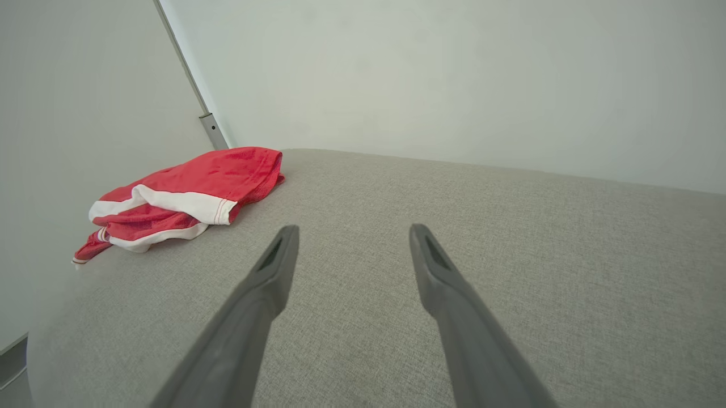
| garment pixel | column 181, row 199 |
